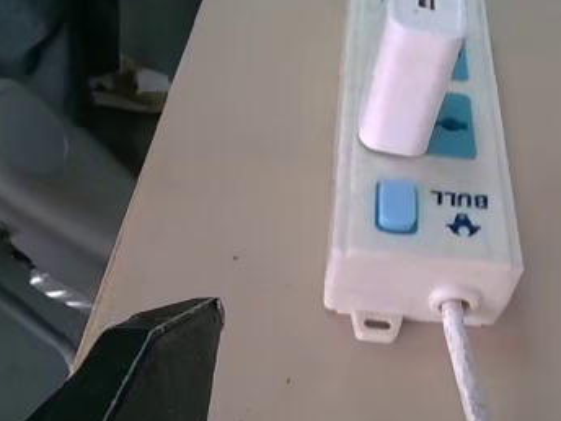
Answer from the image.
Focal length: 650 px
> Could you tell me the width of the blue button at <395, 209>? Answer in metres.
My estimate is 0.012 metres.
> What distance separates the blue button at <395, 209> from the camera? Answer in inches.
About 7.2 inches from the camera.
